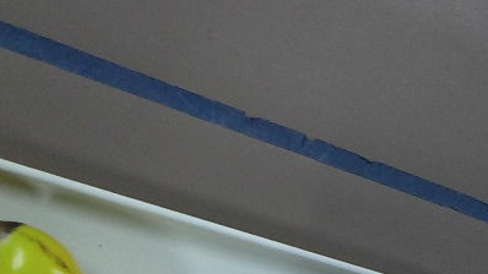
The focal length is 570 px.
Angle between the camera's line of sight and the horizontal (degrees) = 75°
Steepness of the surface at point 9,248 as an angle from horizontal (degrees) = 22°
